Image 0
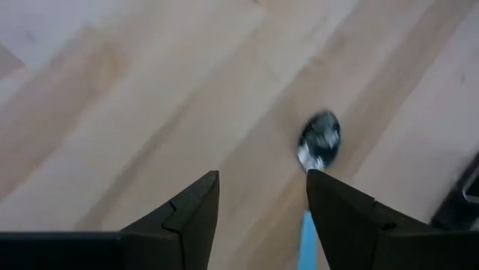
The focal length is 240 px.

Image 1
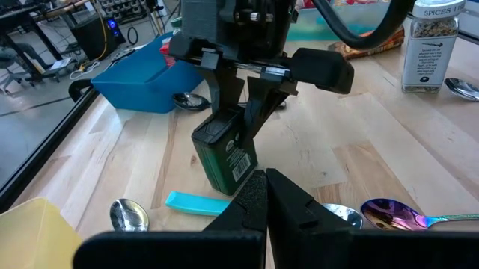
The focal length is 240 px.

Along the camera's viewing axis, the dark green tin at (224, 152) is 9.1 inches out.
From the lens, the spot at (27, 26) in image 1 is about 123.6 inches away.
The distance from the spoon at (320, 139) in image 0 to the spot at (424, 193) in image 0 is 3.3 inches.
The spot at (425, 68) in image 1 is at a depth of 11.7 inches.
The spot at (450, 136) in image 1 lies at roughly 9.9 inches from the camera.
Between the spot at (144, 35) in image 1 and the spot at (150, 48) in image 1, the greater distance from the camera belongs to the spot at (144, 35) in image 1.
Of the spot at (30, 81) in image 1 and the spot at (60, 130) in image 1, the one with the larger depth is the spot at (30, 81) in image 1.
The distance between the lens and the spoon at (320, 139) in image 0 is 6.4 inches.
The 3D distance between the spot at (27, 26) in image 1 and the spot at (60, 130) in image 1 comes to 153.4 inches.
